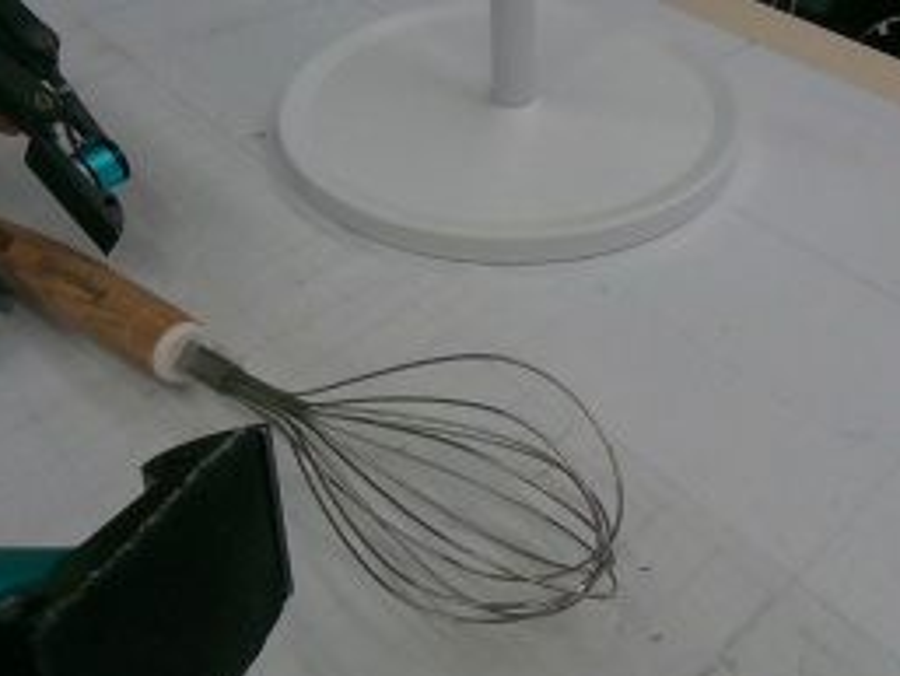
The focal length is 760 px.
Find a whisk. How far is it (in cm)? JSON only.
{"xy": [474, 520], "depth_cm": 21.7}
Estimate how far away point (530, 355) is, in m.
0.257
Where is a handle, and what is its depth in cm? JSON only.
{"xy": [57, 278], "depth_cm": 25.1}
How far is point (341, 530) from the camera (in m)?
0.214
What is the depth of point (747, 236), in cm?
30.2
